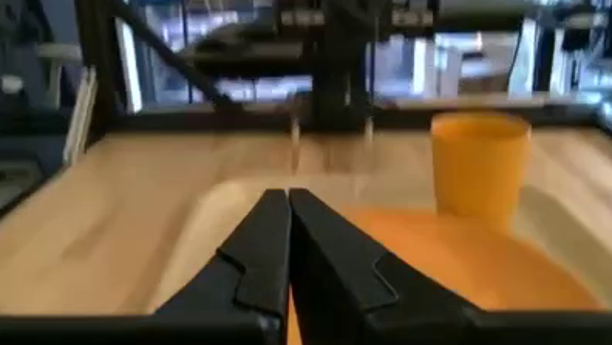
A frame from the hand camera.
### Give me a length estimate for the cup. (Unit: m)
0.100m

